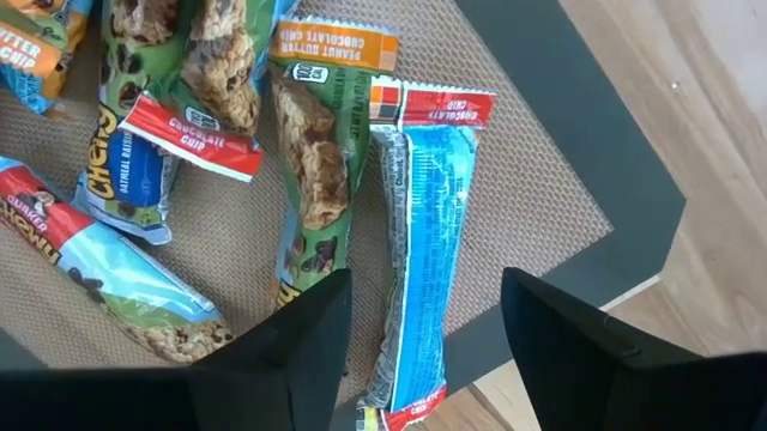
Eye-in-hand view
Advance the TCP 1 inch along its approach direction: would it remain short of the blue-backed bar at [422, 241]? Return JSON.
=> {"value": false}
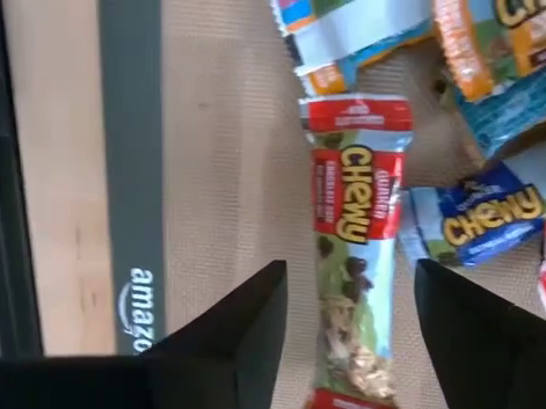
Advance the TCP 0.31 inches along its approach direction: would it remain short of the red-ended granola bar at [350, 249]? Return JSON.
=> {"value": true}
